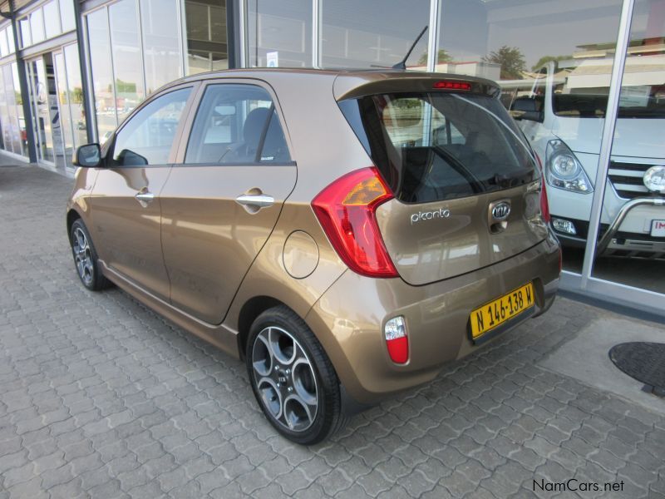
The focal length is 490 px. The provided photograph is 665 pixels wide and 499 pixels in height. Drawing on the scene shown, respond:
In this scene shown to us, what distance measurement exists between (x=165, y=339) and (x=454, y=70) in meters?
4.14

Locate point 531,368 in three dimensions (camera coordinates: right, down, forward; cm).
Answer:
(122, 72, 298)

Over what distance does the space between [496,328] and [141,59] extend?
28.8 feet

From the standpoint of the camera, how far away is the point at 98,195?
3.64 meters

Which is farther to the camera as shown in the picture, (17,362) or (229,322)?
(17,362)

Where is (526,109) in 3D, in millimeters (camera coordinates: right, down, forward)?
(2053, -1482, 5156)

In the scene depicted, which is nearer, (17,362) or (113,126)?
(17,362)

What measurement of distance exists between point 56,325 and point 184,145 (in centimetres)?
183

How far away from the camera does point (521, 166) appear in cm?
246

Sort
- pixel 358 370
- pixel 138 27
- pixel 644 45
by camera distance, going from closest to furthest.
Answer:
pixel 358 370 → pixel 644 45 → pixel 138 27

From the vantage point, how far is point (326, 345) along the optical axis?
77.4 inches

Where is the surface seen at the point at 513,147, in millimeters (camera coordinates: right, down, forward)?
(932, -525, 2512)

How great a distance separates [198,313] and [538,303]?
182 cm

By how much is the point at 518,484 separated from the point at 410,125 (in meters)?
1.59

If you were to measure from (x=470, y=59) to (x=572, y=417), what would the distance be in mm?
4294

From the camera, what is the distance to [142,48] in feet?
28.9

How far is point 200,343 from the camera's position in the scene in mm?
3318

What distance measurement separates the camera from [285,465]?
2.18 metres

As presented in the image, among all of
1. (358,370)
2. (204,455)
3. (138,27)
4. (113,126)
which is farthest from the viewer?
(113,126)

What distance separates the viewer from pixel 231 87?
2.64 m

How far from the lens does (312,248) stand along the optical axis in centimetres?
200

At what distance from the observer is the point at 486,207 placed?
7.13 ft
